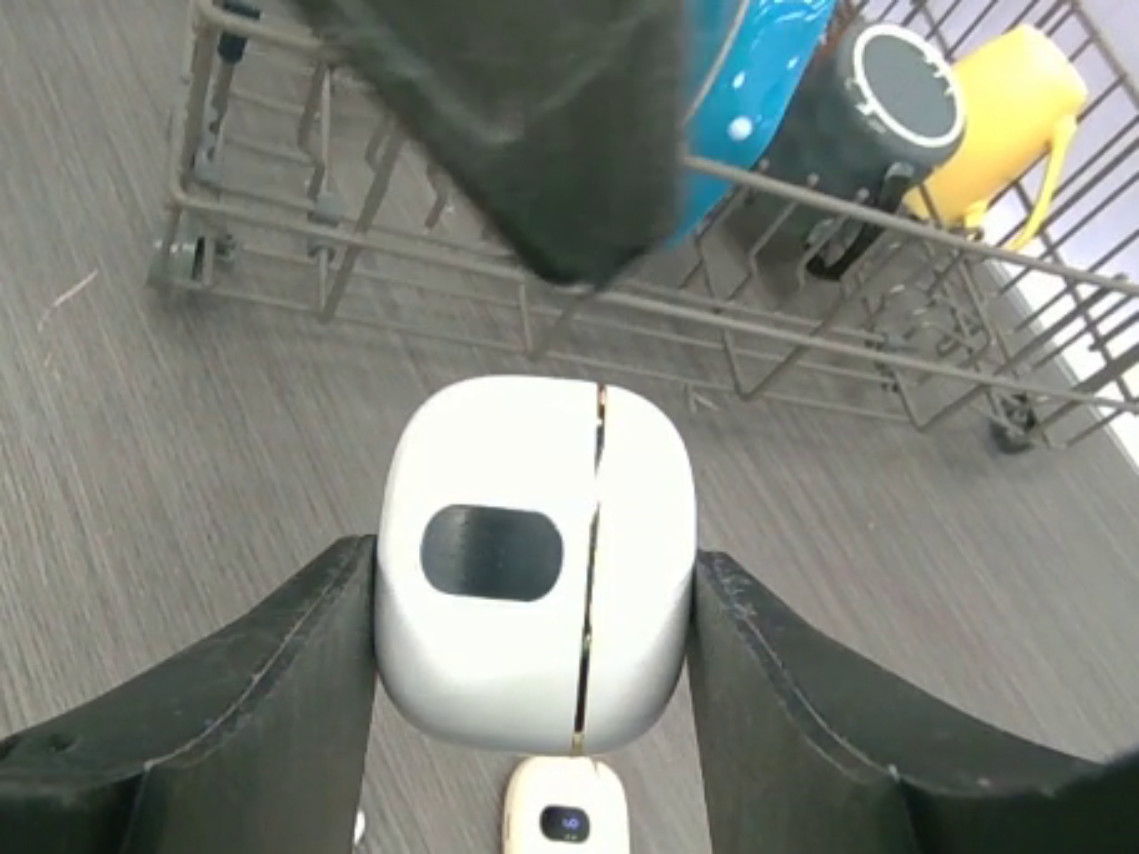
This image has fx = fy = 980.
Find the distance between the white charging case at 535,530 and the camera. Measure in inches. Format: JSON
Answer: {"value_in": 5}
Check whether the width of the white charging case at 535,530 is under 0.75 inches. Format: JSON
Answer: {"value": false}
